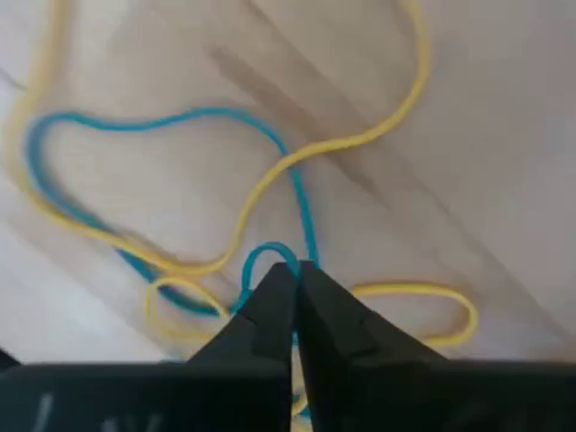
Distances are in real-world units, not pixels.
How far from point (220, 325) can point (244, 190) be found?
0.058 m

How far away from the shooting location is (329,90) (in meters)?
0.109

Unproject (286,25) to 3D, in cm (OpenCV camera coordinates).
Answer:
(-0.1, -5.0, 10.2)

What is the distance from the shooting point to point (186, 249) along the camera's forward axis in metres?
0.137

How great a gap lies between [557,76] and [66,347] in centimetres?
20.4

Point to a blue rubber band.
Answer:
(271, 245)

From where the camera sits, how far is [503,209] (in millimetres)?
119

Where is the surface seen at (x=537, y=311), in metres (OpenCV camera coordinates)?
(0.081, 0.031, 0.133)

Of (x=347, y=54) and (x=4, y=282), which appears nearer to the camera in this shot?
(x=347, y=54)

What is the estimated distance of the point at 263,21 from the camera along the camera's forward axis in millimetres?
102

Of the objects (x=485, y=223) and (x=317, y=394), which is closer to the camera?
(x=317, y=394)

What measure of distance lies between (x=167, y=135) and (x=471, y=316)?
0.117 meters

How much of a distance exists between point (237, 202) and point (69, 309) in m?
0.093

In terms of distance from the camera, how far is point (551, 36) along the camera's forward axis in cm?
9.9

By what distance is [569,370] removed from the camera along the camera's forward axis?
3.8 centimetres

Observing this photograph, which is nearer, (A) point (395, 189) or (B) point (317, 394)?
(B) point (317, 394)

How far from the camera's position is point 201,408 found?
0.034 meters

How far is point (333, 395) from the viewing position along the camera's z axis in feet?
0.239
